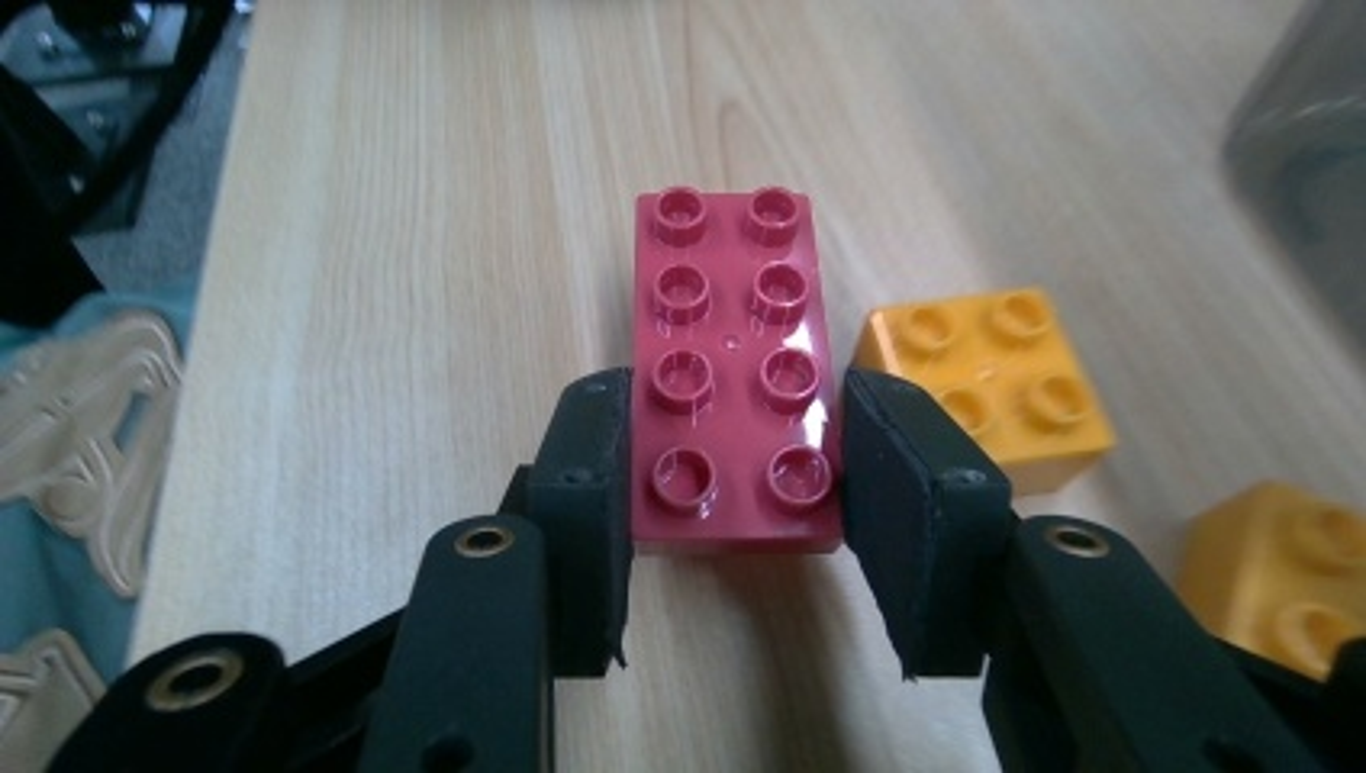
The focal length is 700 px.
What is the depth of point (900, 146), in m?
0.17
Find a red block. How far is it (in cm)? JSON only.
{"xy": [732, 384], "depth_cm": 10.4}
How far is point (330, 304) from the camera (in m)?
0.15
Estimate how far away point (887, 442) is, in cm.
7.9
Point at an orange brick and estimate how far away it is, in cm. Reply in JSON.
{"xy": [981, 346], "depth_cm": 11.6}
